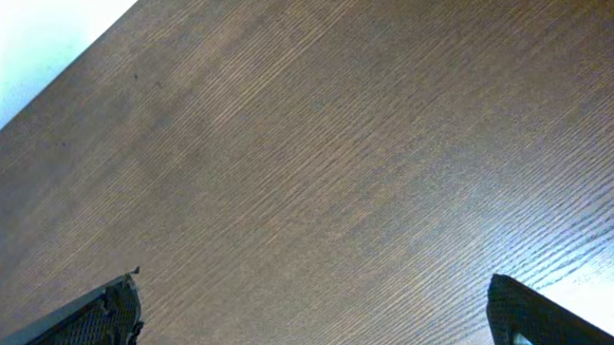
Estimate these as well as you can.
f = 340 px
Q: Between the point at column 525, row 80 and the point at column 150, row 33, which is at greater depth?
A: point at column 150, row 33
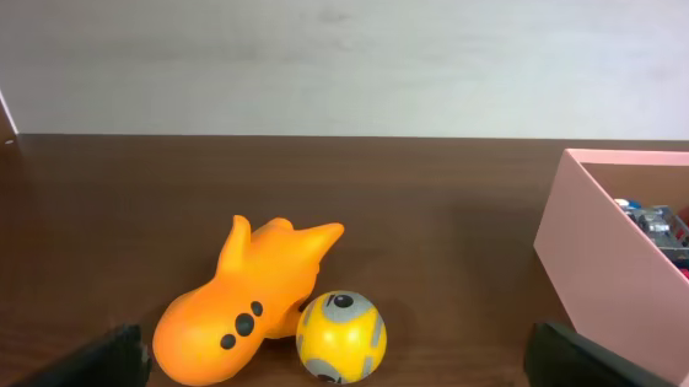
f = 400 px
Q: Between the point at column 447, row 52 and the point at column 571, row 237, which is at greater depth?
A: point at column 447, row 52
